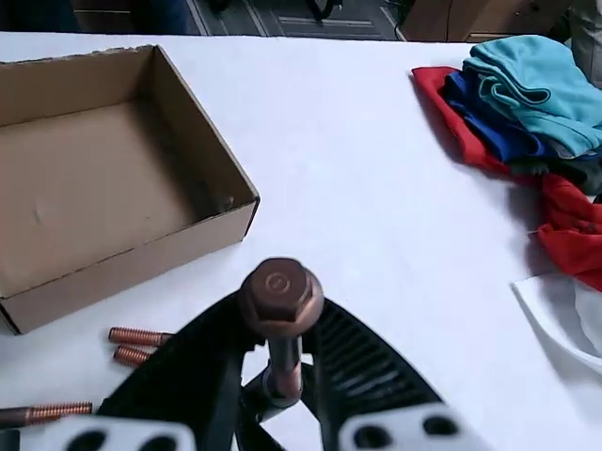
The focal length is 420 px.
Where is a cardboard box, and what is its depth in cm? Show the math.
Position in the image: (124, 187)
Opposite edges: (46, 60), (141, 281)
Span in the image = √((141 - 46)² + (281 - 60)²) = 241 px
Physical span ≈ 16.7 cm
Depth = focal length · physical span / span in the image = 420 · 16.7 / 241 = 29.1 cm
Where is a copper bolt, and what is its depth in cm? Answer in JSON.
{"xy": [119, 335], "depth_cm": 25.2}
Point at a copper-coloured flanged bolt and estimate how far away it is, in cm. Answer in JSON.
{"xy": [128, 356], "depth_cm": 24.9}
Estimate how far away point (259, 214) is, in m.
0.337
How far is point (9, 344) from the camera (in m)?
0.239
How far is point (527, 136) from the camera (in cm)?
42.9
